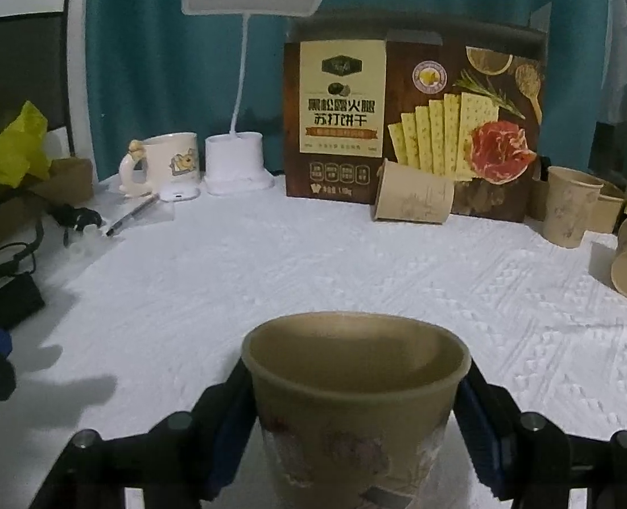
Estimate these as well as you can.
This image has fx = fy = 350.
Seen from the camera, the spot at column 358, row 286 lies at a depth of 0.283 m.
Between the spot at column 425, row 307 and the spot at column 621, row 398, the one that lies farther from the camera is the spot at column 425, row 307.
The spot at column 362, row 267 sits 0.312 m from the camera.
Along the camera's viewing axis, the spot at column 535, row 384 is 0.175 m out.
